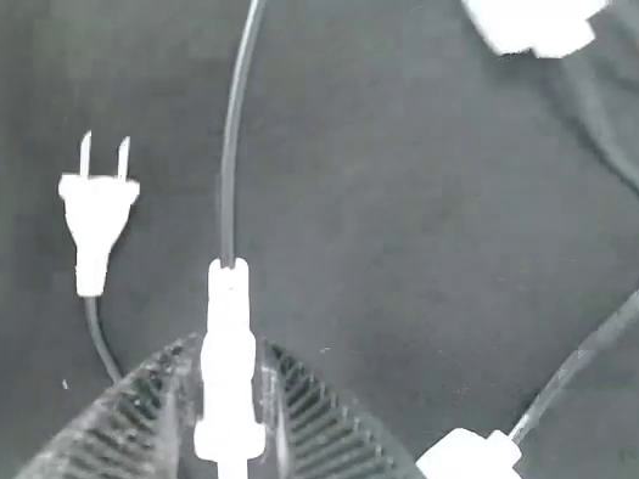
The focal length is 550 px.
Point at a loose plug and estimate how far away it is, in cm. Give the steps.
Pixel: (96, 215)
Edge pixels: (63, 202), (126, 225)
Size in pixels = sqrt((126 - 63)**2 + (225 - 202)**2) = 67 px
Real size ~ 2.2 cm
Depth = focal length * real size / size in pixels = 550 * 2.2 / 67 = 18.1 cm
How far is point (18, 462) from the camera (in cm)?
20.7
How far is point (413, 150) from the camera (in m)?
0.20
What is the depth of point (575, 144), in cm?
19.9
